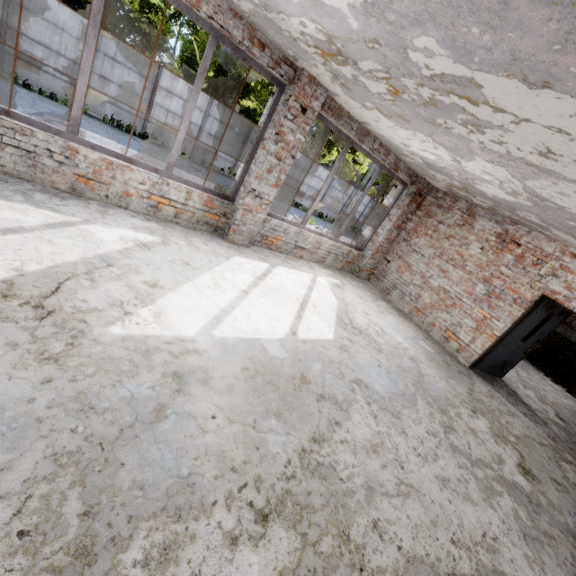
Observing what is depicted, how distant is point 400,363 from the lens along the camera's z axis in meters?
5.05

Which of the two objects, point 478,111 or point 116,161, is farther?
point 116,161

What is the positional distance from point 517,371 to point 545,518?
698 cm

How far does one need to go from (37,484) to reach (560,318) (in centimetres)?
911

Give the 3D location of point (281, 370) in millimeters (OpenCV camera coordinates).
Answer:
(-76, 932, 3258)

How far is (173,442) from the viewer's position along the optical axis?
2010mm

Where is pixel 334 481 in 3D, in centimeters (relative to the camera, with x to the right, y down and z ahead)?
(38, 161, 239)

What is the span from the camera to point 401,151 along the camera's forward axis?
6227 mm

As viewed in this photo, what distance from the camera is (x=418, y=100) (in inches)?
131

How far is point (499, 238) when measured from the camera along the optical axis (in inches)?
263

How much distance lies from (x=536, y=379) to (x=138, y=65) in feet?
72.2

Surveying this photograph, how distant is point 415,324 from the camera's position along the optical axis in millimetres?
7625

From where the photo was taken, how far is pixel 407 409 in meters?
3.89

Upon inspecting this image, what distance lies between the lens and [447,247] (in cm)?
747

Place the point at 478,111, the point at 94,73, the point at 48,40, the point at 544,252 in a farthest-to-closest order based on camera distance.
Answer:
the point at 94,73, the point at 48,40, the point at 544,252, the point at 478,111

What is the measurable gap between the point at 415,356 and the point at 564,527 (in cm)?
281

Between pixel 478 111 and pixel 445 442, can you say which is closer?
pixel 478 111

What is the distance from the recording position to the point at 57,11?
12.4 m

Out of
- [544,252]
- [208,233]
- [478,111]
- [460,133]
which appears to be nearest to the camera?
[478,111]

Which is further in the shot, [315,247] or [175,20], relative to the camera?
[175,20]

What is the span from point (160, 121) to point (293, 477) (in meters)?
19.4

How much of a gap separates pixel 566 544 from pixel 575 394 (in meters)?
10.4

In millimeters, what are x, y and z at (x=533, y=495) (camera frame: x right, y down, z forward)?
(3138, 2655, 3686)
